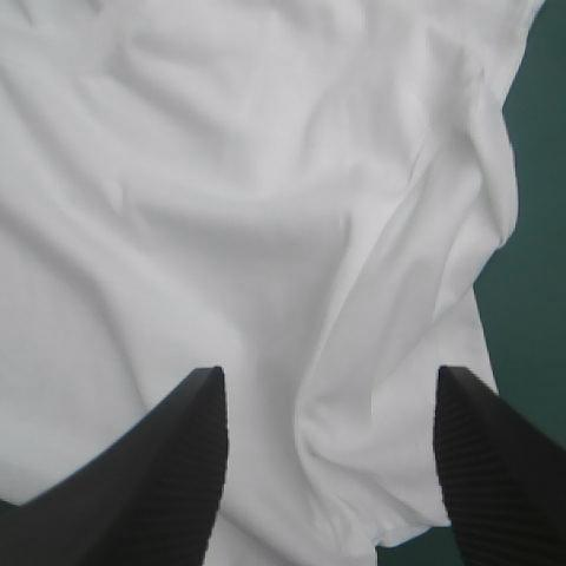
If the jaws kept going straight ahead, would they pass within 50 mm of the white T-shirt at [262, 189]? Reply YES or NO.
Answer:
YES
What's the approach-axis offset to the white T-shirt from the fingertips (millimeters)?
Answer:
Approx. 161 mm
